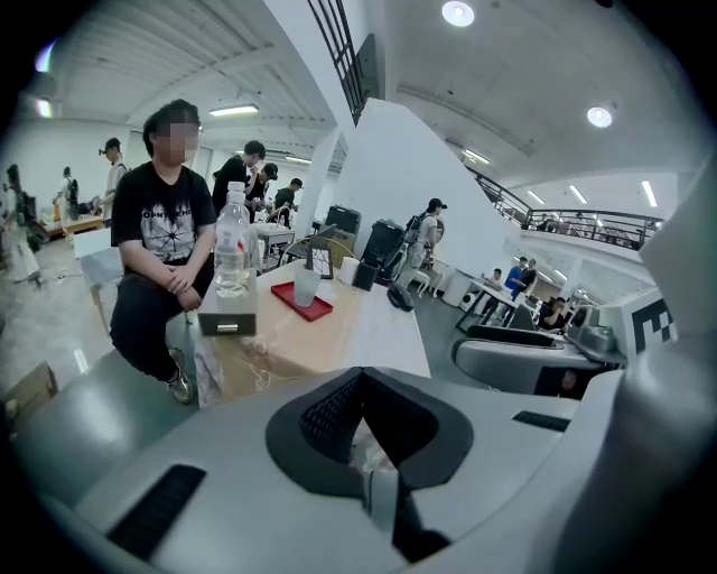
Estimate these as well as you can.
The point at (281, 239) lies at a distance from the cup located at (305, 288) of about 2082 mm.
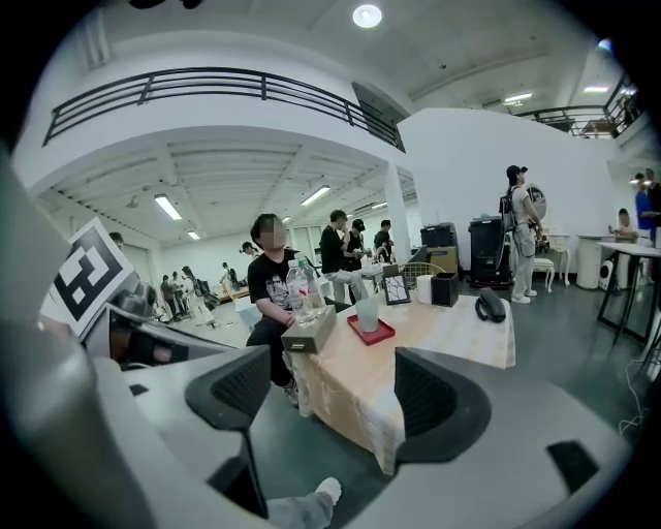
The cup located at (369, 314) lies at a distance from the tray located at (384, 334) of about 80 mm.
